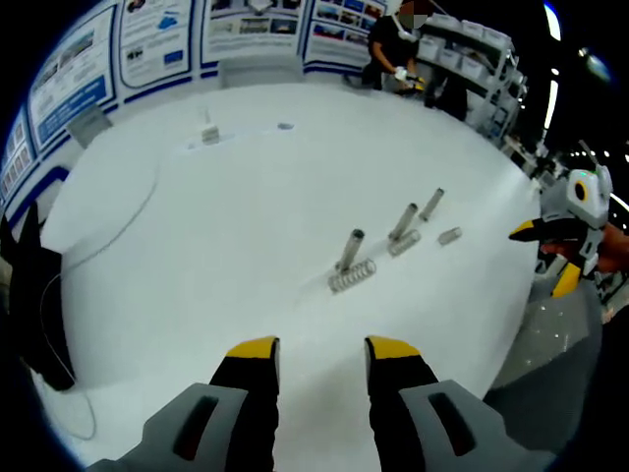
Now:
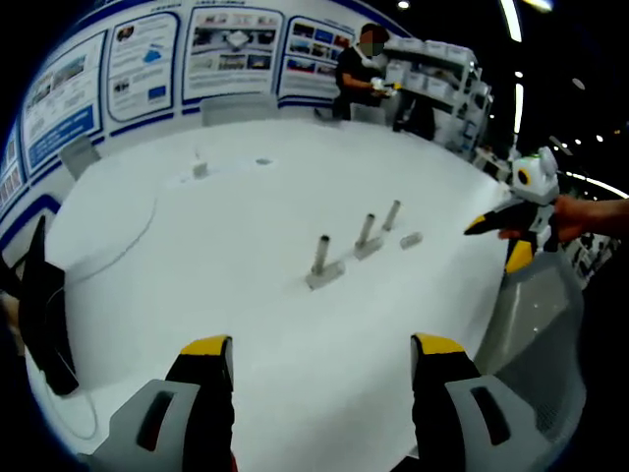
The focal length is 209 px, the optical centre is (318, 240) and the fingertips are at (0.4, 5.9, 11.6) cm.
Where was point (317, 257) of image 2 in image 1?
[345, 254]
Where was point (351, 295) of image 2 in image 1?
[380, 303]
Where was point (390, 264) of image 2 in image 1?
[426, 263]
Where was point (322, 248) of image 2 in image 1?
[354, 246]
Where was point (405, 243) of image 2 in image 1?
[444, 239]
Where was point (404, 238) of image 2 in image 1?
[443, 233]
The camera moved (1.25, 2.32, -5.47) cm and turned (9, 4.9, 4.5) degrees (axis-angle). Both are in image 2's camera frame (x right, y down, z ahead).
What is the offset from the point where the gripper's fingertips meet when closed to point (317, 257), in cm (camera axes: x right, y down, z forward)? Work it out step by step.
Same point in image 1: (345, 254)
Lens distortion: small
Without the rotation = (345, 254) rotated by (-9, -4.9, -4.5) degrees = (330, 286)
Parallax in y = 286 - 257 = 29 px
Pixels from centre = 286 - 240 = 46 px
Depth = (focal length * move down - pixels from centre * move ahead) / parallax = (209 * 2.32 - 46 * (-5.47)) / 29 = (484.88 - (-251.62)) / 29 = 736.5 / 29 = 25.4 cm
Right of the camera = (x - centre x) * depth / focal length = (317 - 318) * 25.4 / 209 = -0.1 cm
Down from the camera = (y - centre y) * depth / focal length = (257 - 240) * 25.4 / 209 = 2.1 cm
Offset = (right, down, depth) - fingertips = (-0.1, 2.1, 25.4) - (0.4, 5.9, 11.6) = (-0.5, -3.8, 13.8) cm
Would the fingertips close on that exact spot? no
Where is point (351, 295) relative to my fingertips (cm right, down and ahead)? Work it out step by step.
Same point in image 1: (380, 303)
Lens distortion: small
Without the rotation = (380, 303) rotated by (-9, -4.9, -4.5) degrees = (370, 334)
Parallax in y = 334 - 295 = 39 px
Pixels from centre = 334 - 240 = 94 px
Depth = (focal length * move down - pixels from centre * move ahead) / parallax = (209 * 2.32 - 94 * (-5.47)) / 39 = (484.88 - (-514.18)) / 39 = 999.06 / 39 = 25.6 cm
Right of the camera: about 4.2 cm
Down from the camera: about 6.9 cm
Offset = (right, down, depth) - fingertips = (4.2, 6.9, 25.6) - (0.4, 5.9, 11.6) = (3.8, 1.0, 14.0) cm
Would the fingertips close on that exact spot? no
